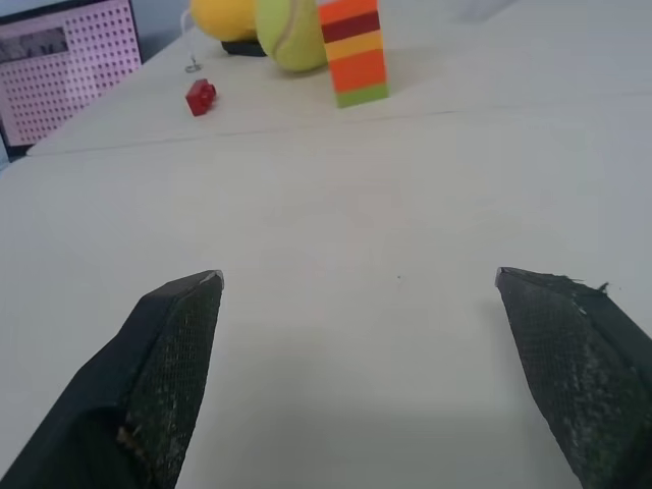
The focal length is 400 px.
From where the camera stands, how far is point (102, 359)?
0.207ft

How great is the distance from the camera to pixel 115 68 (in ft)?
2.231

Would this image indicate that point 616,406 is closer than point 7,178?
Yes

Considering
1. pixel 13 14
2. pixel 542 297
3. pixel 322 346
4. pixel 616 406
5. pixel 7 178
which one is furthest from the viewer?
pixel 13 14

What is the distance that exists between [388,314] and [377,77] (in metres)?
0.173

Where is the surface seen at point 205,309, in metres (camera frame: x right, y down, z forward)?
(-0.027, 0.014, 0.088)

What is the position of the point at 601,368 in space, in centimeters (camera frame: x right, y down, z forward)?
(4.4, 2.0, 6.4)

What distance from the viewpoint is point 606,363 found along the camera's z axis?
0.206ft

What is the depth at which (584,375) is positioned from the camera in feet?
0.222

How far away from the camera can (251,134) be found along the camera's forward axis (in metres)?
0.257

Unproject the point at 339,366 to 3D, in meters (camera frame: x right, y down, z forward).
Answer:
(0.004, 0.033, 0.111)

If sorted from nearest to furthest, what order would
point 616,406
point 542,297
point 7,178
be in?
point 616,406, point 542,297, point 7,178

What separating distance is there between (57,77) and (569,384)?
0.898 meters

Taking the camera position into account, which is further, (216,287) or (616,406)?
(216,287)

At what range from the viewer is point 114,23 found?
0.651 m

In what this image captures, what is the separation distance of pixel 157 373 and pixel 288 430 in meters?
0.040

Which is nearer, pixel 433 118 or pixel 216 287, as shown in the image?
pixel 216 287

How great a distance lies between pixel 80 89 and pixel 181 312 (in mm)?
814

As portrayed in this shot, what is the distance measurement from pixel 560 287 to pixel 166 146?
0.263 meters

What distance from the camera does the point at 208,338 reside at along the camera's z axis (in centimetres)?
9.0

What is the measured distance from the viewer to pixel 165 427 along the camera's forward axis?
6.6cm

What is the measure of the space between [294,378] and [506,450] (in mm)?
51

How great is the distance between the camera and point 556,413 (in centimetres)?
7.5
